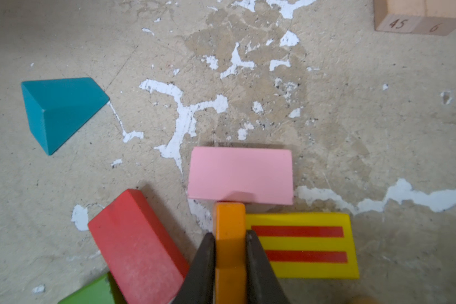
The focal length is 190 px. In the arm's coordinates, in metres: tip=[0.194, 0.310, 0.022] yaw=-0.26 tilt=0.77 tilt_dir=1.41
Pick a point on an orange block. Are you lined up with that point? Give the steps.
Orange block: pixel (229, 222)
Going straight down, the gripper lands at: (227, 243)
Error right in the image ≈ 0.002 m
Error up in the image ≈ 0.011 m
Image right, in the arm's axes = (cos(yaw), sin(yaw)) = (cos(-0.26), sin(-0.26)) = (0.966, -0.257)
Image up, in the arm's axes = (-sin(yaw), cos(yaw)) = (0.257, 0.966)
Move = error right * image right + error up * image up = 0.002 * (0.966, -0.257) + 0.011 * (0.257, 0.966) = (0.005, 0.010) m
New position = tip + move = (0.194, 0.310) + (0.005, 0.010) = (0.199, 0.320) m
Length of the move = sqrt(0.005^2 + 0.010^2) = 0.011 m
Lined up (within 0.02 m)? 0.011 < 0.02, so yes
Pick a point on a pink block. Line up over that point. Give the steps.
Pink block: pixel (240, 174)
Going straight down, the gripper lands at: (227, 243)
Error right in the image ≈ 0.008 m
Error up in the image ≈ 0.032 m
Image right, in the arm's axes = (cos(yaw), sin(yaw)) = (cos(-0.26), sin(-0.26)) = (0.966, -0.257)
Image up, in the arm's axes = (-sin(yaw), cos(yaw)) = (0.257, 0.966)
Move = error right * image right + error up * image up = 0.008 * (0.966, -0.257) + 0.032 * (0.257, 0.966) = (0.016, 0.029) m
New position = tip + move = (0.194, 0.310) + (0.016, 0.029) = (0.210, 0.339) m
Length of the move = sqrt(0.016^2 + 0.029^2) = 0.033 m
Lined up already (within 0.02 m)? 0.033 >= 0.02, so no
